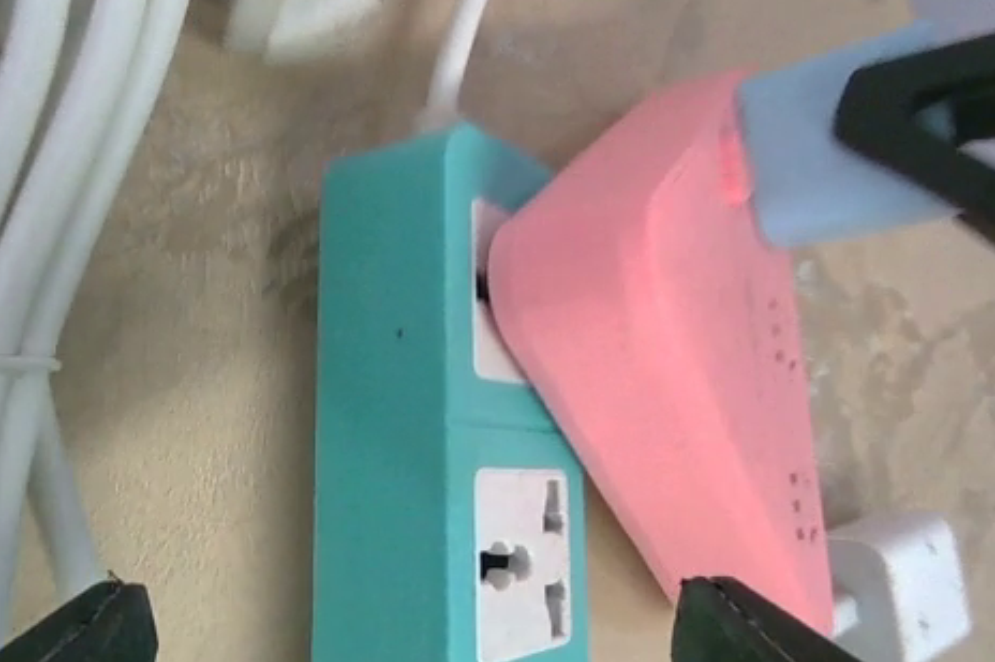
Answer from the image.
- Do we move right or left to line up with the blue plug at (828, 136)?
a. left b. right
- b
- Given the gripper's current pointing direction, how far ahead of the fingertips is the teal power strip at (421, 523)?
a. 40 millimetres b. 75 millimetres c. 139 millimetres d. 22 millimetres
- a
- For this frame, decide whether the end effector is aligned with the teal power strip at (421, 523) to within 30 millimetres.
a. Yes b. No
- a
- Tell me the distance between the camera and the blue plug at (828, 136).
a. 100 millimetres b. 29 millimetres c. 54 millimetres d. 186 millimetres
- d
